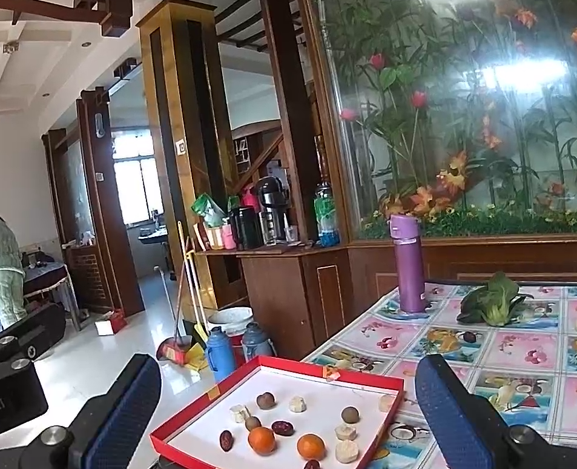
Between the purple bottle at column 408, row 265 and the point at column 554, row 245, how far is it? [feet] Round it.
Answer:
3 feet
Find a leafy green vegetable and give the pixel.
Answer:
column 492, row 304
